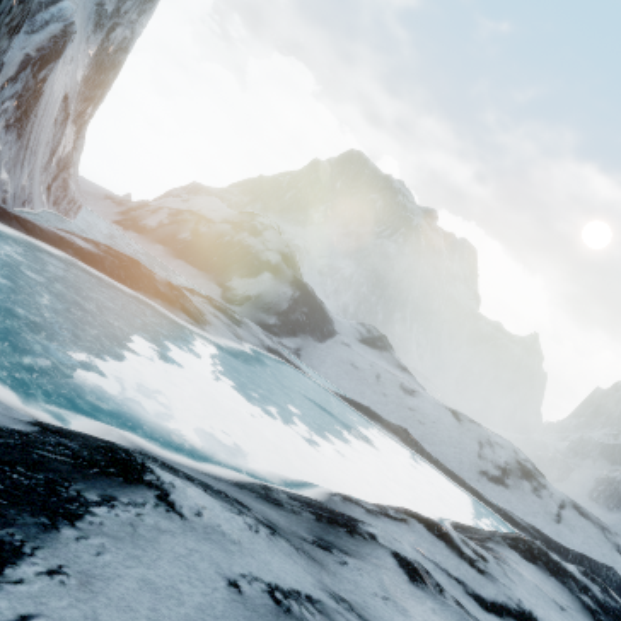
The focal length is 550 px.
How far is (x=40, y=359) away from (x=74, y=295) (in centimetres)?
547

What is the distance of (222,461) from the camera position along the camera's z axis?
946cm

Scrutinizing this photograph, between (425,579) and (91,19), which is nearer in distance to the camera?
(425,579)

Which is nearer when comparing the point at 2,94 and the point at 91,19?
the point at 2,94

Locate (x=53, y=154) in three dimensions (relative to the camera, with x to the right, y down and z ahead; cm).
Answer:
(-955, -618, 2208)

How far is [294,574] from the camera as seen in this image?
15.1 ft

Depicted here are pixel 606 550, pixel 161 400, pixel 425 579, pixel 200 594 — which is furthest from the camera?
pixel 606 550

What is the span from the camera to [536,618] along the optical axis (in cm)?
985

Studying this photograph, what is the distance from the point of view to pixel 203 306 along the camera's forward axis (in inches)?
904

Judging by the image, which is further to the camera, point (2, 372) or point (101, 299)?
point (101, 299)

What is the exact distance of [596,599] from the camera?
13655 mm

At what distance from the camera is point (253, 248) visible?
37891mm

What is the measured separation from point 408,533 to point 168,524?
273 inches

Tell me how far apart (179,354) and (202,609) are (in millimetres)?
11829

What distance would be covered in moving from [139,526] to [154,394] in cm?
689

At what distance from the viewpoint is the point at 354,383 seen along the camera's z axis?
32.4m

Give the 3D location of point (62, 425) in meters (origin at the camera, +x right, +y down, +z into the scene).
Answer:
(-2.58, 1.15, 6.72)

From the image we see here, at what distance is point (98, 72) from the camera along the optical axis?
24068 millimetres

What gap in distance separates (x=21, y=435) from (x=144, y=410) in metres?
4.40

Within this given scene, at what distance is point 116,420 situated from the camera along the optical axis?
827 centimetres

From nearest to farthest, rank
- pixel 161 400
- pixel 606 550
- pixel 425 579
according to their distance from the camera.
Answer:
1. pixel 425 579
2. pixel 161 400
3. pixel 606 550

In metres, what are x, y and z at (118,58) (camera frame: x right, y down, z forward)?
(-8.38, -11.40, 24.68)

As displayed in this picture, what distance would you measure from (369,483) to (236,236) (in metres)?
26.0
